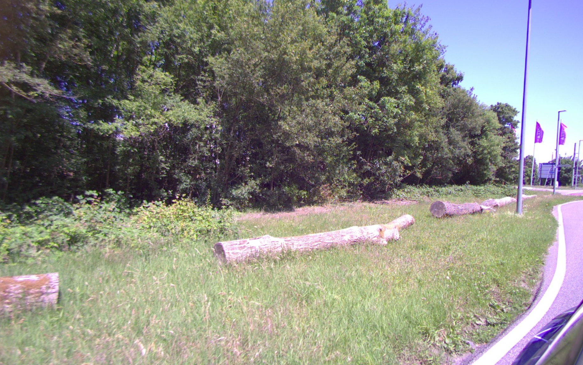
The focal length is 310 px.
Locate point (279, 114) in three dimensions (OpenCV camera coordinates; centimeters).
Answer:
(-49, -260, 1249)

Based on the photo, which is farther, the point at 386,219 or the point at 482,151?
the point at 482,151

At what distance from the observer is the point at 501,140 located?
25.2 m

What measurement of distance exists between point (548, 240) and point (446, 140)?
16.4 m

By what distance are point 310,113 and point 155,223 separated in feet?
18.5

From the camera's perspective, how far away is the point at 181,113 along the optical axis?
29.7 feet

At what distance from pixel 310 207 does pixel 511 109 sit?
29.2m

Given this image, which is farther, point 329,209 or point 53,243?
point 329,209

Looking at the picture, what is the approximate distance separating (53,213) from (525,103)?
1496cm

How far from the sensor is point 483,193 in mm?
22393

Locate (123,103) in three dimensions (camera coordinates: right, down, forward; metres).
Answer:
(-4.69, -2.12, 8.77)

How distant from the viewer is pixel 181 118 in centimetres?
910

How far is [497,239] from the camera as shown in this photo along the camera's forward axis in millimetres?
6902

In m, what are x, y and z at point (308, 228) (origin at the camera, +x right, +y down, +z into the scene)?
(0.40, 1.03, 7.37)

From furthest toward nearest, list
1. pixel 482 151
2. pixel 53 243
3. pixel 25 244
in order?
pixel 482 151 → pixel 53 243 → pixel 25 244

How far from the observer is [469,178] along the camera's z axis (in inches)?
1119

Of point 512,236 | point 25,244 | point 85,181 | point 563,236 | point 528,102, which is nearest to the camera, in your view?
point 25,244

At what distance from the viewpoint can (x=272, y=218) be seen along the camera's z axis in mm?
8948

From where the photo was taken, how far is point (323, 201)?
13.6m

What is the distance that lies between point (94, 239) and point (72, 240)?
326 mm

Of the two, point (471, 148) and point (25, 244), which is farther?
point (471, 148)

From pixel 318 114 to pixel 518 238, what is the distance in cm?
680

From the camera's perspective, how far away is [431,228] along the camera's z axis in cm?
888
